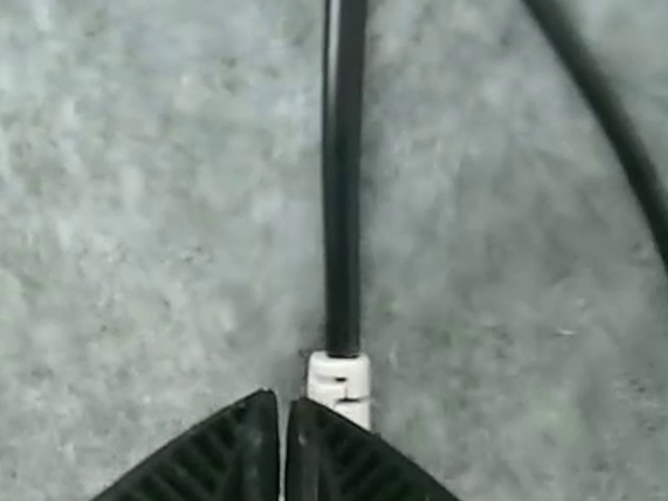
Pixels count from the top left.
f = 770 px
What distance separates the small white plug at column 339, row 381 from the camera?
~122mm
Tell me the distance from the viewpoint to the point at column 639, row 160.
~114mm
the depth at the point at column 656, row 143?
~113mm
